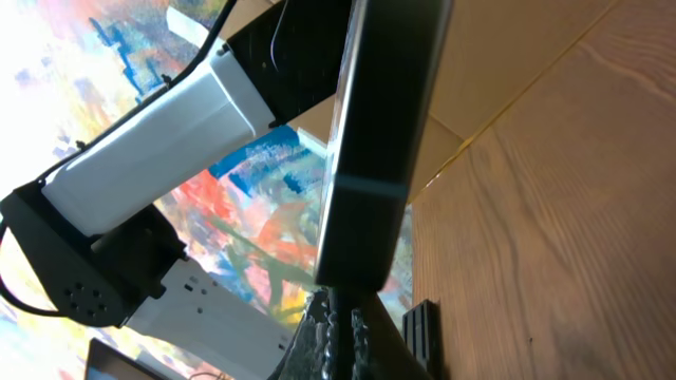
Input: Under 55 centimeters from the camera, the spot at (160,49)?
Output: No
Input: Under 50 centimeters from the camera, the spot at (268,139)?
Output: No
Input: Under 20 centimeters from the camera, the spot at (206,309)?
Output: No
